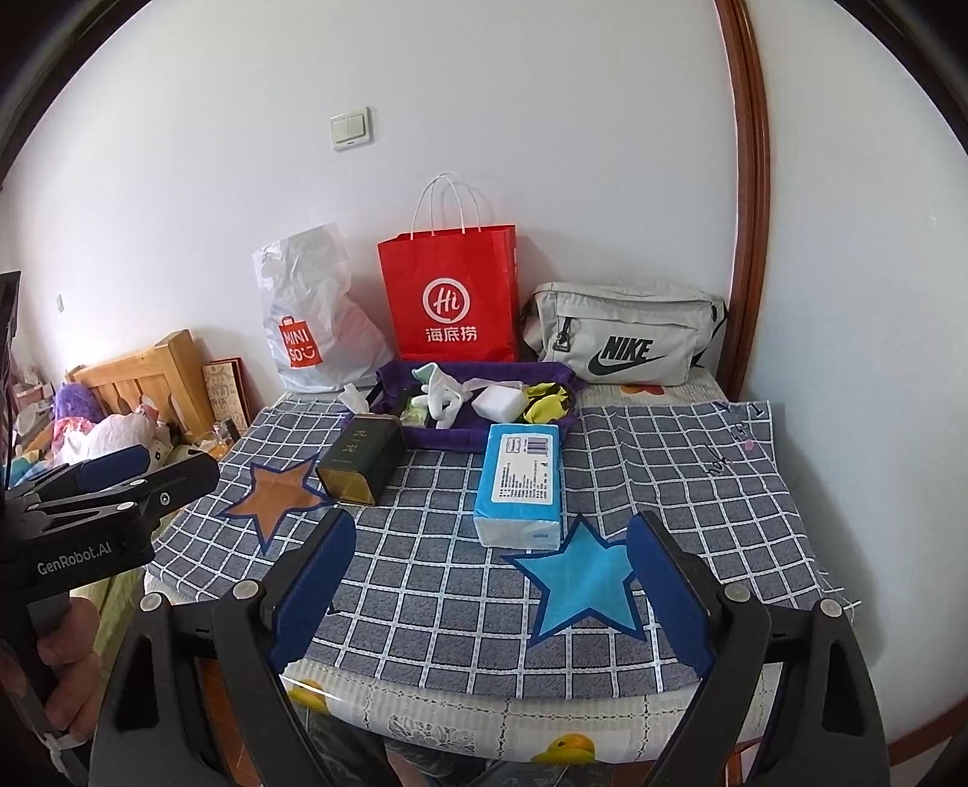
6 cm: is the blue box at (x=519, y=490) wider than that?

yes

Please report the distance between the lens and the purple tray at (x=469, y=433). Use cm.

52.3 cm

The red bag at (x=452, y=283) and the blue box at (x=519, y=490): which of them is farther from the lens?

the red bag

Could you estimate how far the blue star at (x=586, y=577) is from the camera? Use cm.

35.4 cm

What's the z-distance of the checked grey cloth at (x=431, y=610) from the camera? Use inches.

13.4 in

